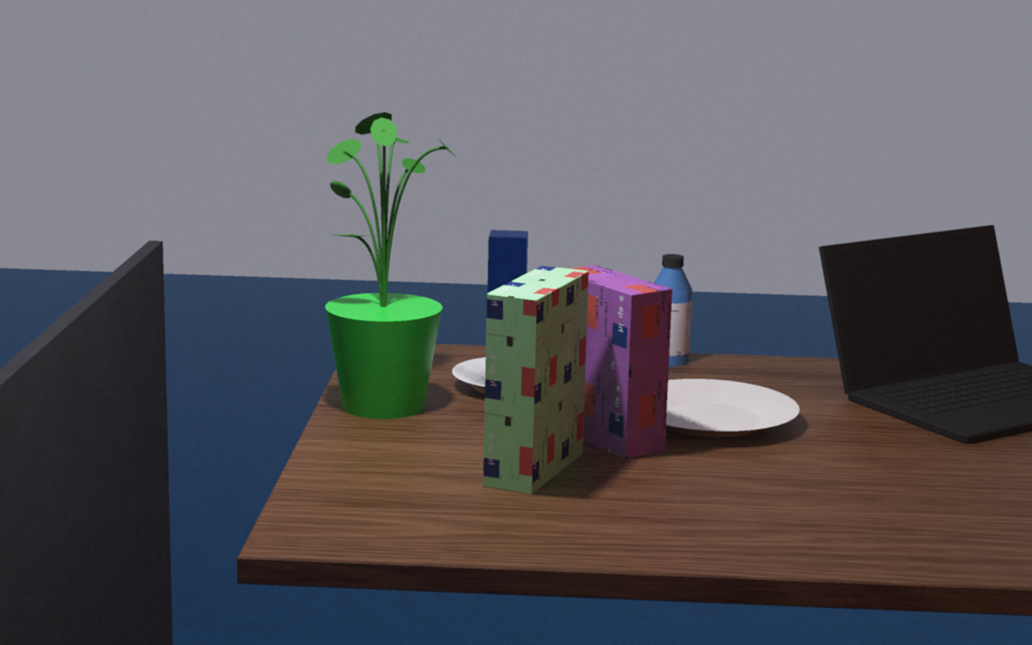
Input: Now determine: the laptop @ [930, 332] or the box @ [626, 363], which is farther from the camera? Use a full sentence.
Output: In terms of distance to the camera, between the laptop @ [930, 332] and the box @ [626, 363] the larger belongs to the laptop.
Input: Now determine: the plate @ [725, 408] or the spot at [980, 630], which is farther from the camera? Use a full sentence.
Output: In terms of distance to the camera, between the plate @ [725, 408] and the spot at [980, 630] the larger belongs to the spot at [980, 630].
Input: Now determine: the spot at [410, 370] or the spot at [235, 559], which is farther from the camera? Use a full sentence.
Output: In terms of distance to the camera, between the spot at [410, 370] and the spot at [235, 559] the larger belongs to the spot at [235, 559].
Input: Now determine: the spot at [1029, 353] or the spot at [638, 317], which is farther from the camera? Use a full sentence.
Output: In terms of distance to the camera, between the spot at [1029, 353] and the spot at [638, 317] the larger belongs to the spot at [1029, 353].
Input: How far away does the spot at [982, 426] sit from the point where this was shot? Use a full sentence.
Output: Seen from the camera, the spot at [982, 426] lies at a depth of 232 centimetres.
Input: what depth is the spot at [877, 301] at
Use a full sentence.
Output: The estimated depth of the spot at [877, 301] from the camera is 250 centimetres.
